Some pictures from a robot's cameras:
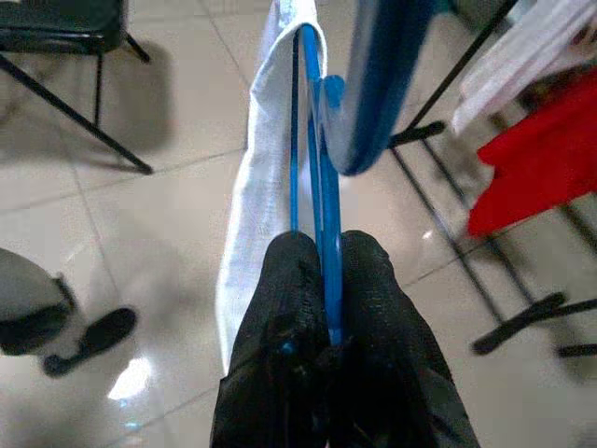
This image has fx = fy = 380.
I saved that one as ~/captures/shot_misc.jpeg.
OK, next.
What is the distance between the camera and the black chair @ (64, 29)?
64.9 centimetres
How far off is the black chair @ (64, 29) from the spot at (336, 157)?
78.5 centimetres
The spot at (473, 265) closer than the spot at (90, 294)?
no
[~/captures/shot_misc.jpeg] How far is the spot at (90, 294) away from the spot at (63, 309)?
31.7 centimetres
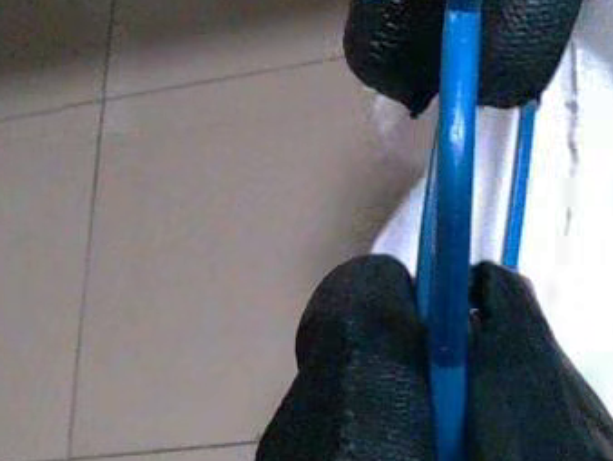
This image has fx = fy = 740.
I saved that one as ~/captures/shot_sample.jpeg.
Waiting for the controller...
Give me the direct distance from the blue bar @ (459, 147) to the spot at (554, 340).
2.1 centimetres
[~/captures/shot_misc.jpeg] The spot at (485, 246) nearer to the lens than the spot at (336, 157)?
no
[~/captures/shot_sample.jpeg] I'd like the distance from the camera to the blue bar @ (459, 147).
6.9 centimetres
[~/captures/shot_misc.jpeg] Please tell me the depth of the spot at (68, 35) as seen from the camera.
64.9 centimetres
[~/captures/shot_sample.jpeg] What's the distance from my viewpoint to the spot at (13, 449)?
92.6 centimetres
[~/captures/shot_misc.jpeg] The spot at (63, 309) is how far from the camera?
51.6 centimetres
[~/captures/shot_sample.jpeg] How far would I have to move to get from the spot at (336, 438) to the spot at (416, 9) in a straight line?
5.1 centimetres
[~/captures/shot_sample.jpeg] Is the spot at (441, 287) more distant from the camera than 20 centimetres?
no
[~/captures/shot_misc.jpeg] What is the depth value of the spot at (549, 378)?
92.7 centimetres
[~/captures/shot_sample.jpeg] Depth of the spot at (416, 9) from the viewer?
8.6 centimetres
